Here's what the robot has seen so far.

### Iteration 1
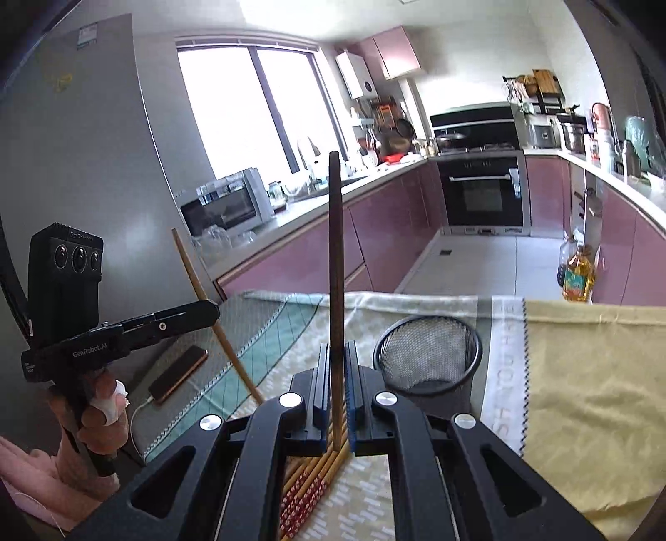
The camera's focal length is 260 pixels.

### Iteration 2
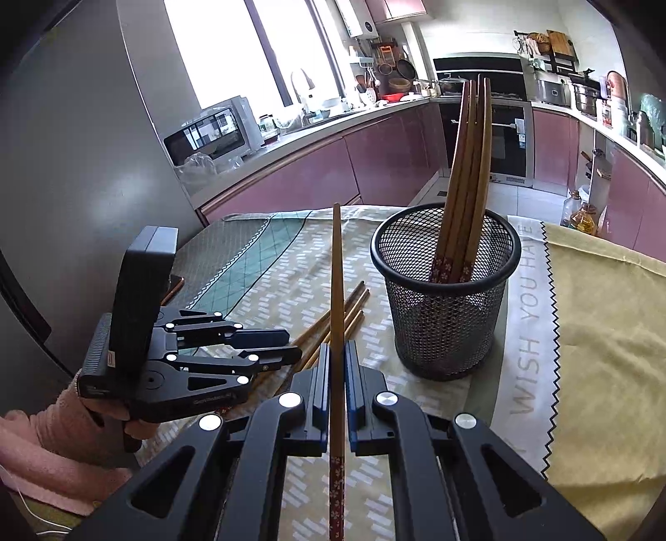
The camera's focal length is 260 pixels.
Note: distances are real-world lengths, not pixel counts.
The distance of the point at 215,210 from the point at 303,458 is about 689 mm.
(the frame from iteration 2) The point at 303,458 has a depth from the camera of 152 mm.
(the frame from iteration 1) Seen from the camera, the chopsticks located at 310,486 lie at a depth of 190 mm.
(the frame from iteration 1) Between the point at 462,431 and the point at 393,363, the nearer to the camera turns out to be the point at 462,431.
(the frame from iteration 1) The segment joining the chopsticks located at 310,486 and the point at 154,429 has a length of 296 mm.
